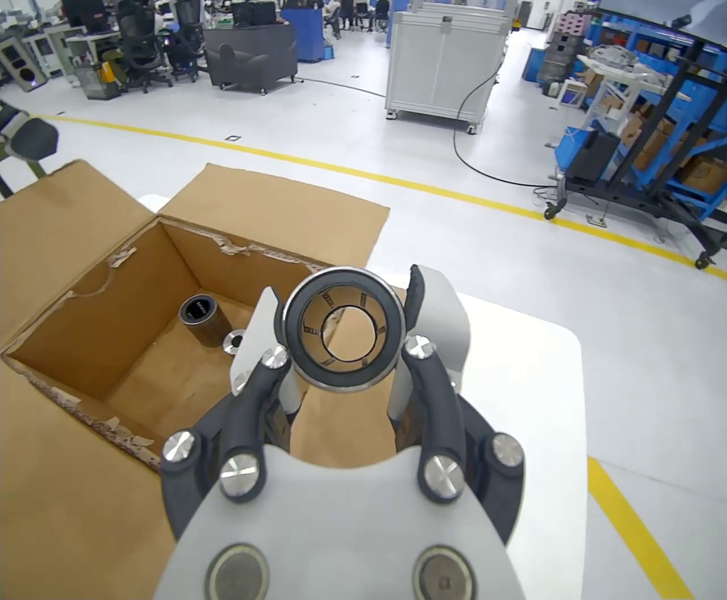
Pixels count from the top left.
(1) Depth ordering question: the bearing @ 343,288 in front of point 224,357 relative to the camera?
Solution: yes
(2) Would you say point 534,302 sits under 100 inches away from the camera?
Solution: yes
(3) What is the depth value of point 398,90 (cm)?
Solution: 236.2 centimetres
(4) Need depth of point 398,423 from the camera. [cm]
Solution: 9.0 centimetres
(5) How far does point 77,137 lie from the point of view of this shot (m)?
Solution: 2.474 metres
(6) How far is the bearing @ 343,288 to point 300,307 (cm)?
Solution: 1.9 centimetres
